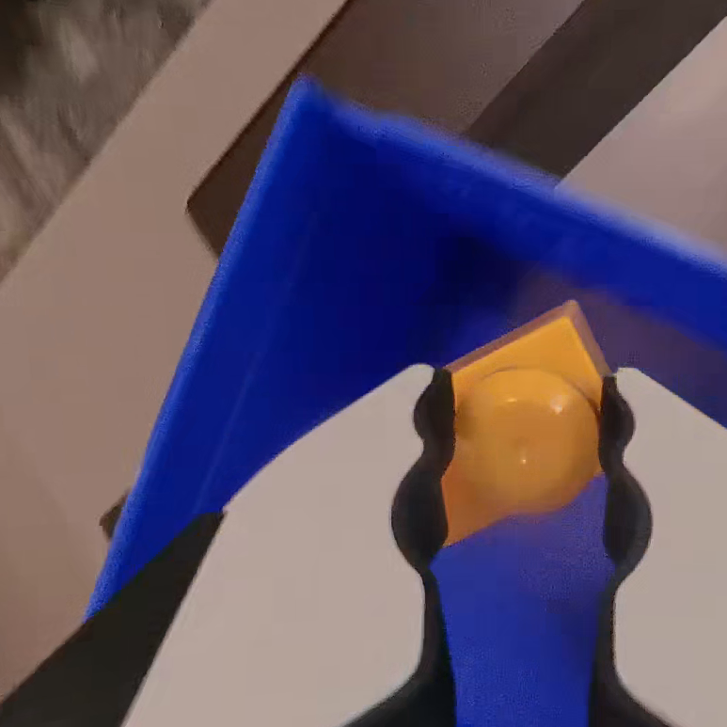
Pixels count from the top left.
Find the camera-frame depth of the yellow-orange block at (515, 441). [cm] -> Roughly 12.9 cm.
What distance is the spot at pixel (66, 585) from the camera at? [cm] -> Roughly 44.7 cm.
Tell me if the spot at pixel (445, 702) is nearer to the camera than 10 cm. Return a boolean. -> True
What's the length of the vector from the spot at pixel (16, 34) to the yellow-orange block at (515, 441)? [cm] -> Roughly 182.3 cm.
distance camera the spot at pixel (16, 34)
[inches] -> Roughly 67.4 in.
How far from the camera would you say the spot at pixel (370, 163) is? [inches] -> Roughly 10.9 in.
